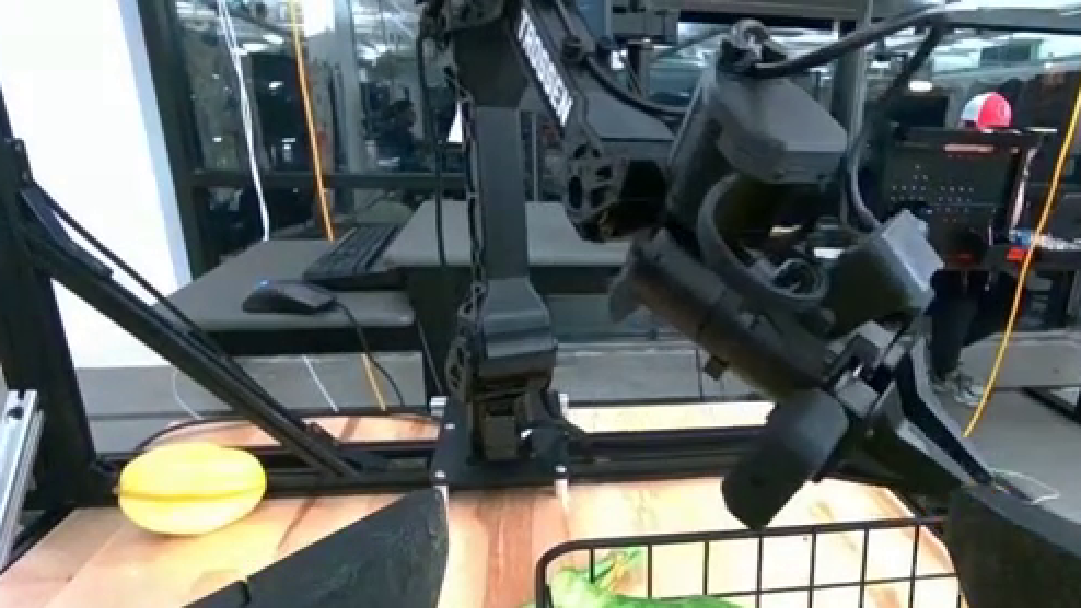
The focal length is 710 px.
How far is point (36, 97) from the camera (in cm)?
255.7
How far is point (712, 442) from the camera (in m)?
0.71
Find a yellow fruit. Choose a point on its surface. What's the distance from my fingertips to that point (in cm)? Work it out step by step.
Where the fingertips would meet: pixel (710, 512), depth ≈ 10.9 cm
Yellow fruit: pixel (193, 484), depth ≈ 53.8 cm
Ahead = object depth - fingertip depth = 53.8 - 10.9 = 42.9 cm
Right of the fingertips ≈ -35.3 cm
Down from the fingertips ≈ 5.2 cm
Straight-line distance = √(ahead² + right² + down²) = √(42.9² + (-35.3)² + 5.2²) = 55.8 cm
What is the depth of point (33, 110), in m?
2.56
